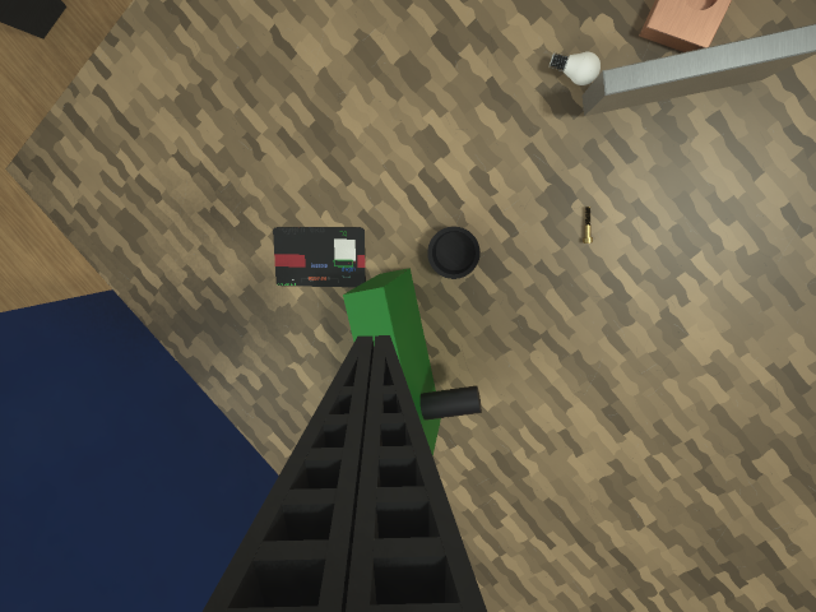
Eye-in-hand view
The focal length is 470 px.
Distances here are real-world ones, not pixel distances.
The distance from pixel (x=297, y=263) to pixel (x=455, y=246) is 14.6 cm.
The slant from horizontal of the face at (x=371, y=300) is 0°.
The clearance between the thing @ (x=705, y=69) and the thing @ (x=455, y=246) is 12.4 cm.
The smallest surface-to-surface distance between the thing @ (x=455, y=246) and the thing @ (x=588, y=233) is 8.4 cm.
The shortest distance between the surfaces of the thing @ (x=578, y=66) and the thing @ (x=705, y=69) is 0.5 cm.
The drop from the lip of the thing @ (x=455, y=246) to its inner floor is 1.8 cm.
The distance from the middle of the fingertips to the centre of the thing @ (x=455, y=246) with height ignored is 1.4 cm.
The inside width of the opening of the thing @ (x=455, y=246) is 3.5 cm.
